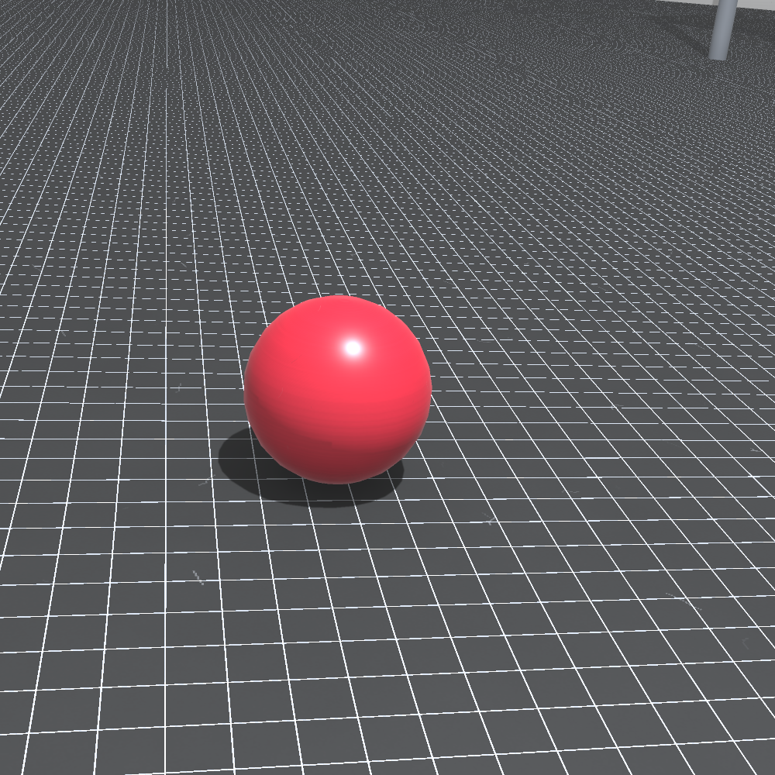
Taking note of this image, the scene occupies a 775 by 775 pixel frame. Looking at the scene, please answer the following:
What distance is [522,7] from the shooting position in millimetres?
2476

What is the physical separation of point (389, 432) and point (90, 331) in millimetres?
173

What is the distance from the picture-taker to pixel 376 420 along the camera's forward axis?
0.309 m

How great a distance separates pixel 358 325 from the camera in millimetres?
313

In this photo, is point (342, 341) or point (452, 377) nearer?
point (342, 341)

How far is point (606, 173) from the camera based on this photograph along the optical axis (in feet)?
2.689

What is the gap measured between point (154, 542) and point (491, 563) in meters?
0.092

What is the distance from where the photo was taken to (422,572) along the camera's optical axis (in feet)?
0.975

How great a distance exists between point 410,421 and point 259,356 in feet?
0.155

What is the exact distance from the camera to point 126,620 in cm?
26.6

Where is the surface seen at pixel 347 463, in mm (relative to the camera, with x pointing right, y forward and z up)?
(-11, 315, -21)

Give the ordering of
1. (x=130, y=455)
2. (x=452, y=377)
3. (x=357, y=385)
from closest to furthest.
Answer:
1. (x=357, y=385)
2. (x=130, y=455)
3. (x=452, y=377)

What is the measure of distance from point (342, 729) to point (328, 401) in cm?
9.8

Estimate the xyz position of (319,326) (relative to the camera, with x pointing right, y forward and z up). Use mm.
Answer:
(-19, 312, 17)

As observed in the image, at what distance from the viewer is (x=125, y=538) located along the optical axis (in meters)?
0.299

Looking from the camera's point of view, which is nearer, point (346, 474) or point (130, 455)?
point (346, 474)

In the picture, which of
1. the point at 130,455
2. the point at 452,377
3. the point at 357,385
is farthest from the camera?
the point at 452,377

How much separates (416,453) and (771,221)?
0.454m

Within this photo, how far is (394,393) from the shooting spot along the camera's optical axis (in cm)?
31.1

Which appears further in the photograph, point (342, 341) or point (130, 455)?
point (130, 455)

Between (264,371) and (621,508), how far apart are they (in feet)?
0.384

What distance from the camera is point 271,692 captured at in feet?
0.808

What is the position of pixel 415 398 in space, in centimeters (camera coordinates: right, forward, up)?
(0.8, 31.7, -0.3)
